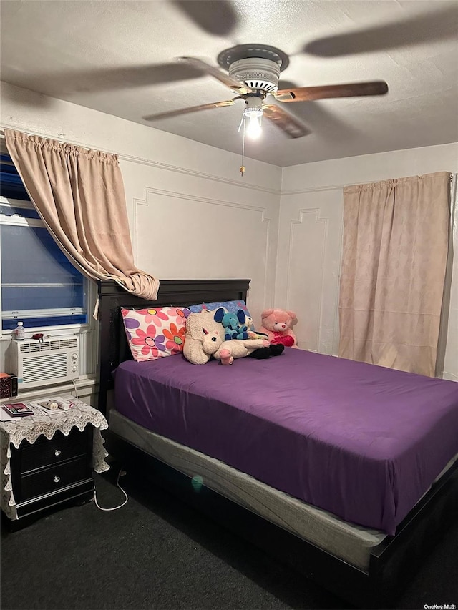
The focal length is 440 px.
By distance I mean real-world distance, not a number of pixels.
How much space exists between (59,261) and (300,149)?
7.55ft

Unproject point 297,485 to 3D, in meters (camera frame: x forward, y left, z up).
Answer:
(2.06, -0.32, -0.86)

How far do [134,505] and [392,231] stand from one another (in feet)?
9.92

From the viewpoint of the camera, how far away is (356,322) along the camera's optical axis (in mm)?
4105

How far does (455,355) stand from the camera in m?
3.64

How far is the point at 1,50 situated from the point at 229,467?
2489 millimetres

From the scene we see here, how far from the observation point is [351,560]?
1.85 m

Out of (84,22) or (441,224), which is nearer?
(84,22)

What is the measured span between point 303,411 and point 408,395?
0.77 meters

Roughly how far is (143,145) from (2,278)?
4.87ft

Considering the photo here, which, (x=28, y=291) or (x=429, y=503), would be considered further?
(x=28, y=291)

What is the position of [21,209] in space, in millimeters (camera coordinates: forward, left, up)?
(2979, 1413, 654)

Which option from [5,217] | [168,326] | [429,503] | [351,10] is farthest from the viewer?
[168,326]

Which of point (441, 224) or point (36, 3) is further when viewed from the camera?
point (441, 224)

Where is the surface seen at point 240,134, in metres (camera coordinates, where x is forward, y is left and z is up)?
(3.57, -0.10, 1.39)

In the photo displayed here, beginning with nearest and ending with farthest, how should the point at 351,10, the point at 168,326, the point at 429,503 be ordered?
the point at 351,10 < the point at 429,503 < the point at 168,326

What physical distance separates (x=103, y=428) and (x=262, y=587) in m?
1.29

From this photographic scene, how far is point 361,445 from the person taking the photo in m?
1.91

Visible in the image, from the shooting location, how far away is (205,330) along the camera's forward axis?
10.8ft

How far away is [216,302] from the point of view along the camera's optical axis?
13.5 feet

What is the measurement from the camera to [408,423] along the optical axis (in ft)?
7.07

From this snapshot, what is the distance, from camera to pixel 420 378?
119 inches

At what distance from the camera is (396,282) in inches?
153
